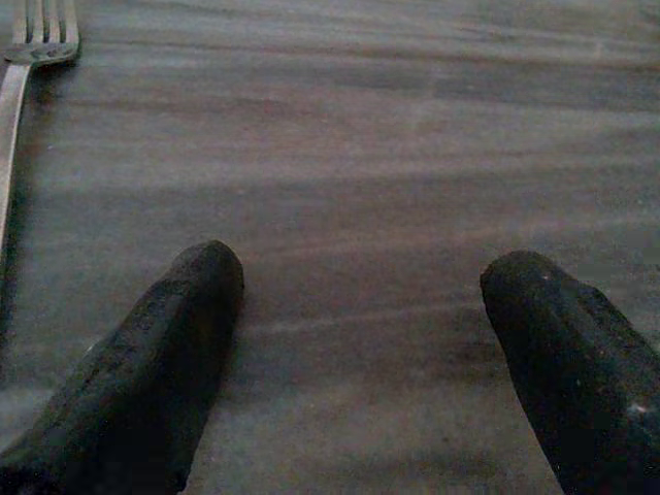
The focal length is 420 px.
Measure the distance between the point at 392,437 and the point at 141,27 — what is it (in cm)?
18.0

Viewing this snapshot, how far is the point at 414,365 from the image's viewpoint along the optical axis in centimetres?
9.6

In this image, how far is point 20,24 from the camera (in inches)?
6.04

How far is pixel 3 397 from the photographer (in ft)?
0.263

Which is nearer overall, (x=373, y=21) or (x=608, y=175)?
(x=608, y=175)

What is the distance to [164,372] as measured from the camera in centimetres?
6.2

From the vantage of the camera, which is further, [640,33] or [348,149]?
[640,33]

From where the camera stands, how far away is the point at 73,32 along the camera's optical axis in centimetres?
16.0

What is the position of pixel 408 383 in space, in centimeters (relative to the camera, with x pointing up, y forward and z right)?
(-3.2, 9.3, 1.8)

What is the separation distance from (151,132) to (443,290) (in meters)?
0.104

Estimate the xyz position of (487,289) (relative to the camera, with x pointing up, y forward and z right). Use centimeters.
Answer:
(-1.1, 9.8, 3.7)

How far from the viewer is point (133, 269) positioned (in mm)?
103

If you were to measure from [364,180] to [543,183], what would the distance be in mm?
64

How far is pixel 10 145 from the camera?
116 millimetres

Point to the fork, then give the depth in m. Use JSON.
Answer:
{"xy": [24, 62], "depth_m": 0.138}

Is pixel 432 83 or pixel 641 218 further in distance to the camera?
pixel 432 83

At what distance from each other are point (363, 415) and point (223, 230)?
0.198ft

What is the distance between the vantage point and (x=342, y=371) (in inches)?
3.69
